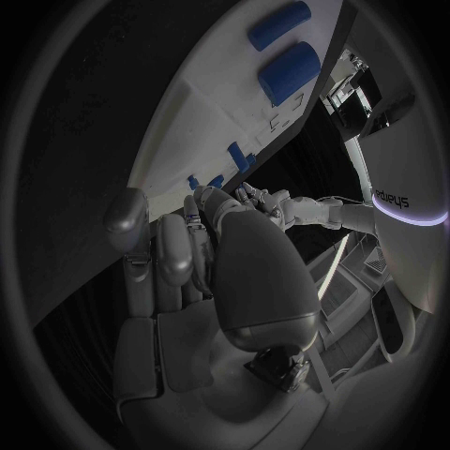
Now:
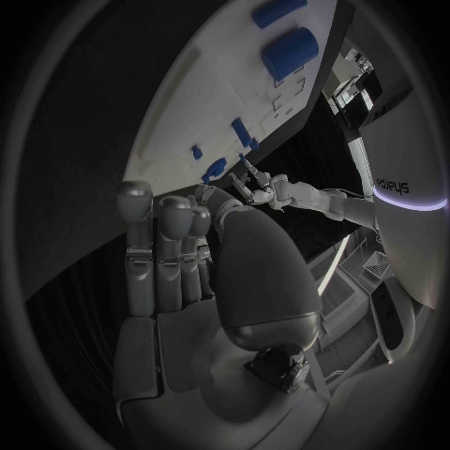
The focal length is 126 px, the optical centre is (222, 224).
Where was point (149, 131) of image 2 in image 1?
[143, 173]
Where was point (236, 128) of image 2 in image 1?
[233, 153]
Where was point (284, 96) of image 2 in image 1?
[281, 113]
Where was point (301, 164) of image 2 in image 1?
[298, 167]
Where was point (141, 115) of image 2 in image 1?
[132, 156]
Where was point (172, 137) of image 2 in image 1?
[167, 174]
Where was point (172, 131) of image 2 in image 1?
[167, 169]
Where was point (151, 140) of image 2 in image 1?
[145, 182]
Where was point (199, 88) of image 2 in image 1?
[191, 126]
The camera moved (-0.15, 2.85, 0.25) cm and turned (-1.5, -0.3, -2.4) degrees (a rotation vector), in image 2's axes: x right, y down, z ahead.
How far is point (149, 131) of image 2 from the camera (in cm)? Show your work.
Same point in image 1: (143, 173)
Lens distortion: too large to triangulate
Depth by eye ≈ 9.9 cm
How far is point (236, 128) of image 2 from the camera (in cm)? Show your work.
Same point in image 1: (233, 153)
Lens distortion: too large to triangulate
Depth by eye ≈ 17.1 cm
